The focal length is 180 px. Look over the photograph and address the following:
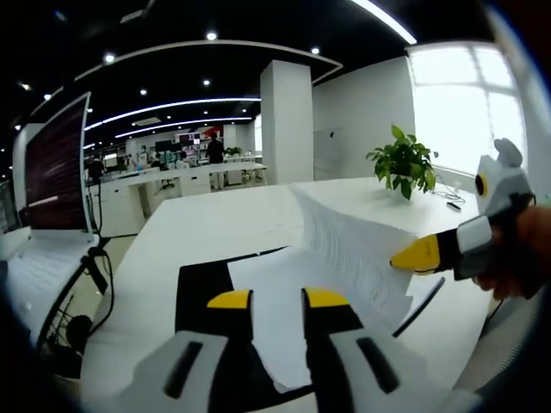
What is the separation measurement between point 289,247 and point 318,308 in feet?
1.150

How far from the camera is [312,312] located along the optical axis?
77 mm

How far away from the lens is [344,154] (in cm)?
311.8

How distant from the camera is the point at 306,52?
6.956ft

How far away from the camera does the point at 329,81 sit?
3109 mm

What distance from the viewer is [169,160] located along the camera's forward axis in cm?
457.5

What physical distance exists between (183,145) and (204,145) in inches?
32.48

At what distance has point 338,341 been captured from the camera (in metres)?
0.054

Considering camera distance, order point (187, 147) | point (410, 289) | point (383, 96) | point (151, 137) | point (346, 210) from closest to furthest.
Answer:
point (410, 289) → point (346, 210) → point (383, 96) → point (187, 147) → point (151, 137)

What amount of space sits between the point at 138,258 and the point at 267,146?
9.445 ft

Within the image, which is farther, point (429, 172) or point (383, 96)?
point (383, 96)

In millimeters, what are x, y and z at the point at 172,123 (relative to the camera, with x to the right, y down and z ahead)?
(-3664, -2900, 5083)

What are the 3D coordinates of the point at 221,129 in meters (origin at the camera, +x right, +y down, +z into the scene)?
(-2.043, -2.817, 5.997)

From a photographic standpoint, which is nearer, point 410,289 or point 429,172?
point 410,289

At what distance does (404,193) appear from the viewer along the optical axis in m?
0.699

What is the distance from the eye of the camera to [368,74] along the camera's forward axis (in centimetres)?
220.7

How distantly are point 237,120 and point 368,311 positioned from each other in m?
6.680

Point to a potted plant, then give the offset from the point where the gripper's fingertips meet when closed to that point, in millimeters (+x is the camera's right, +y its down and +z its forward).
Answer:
[403,163], offset (599, -262, 584)
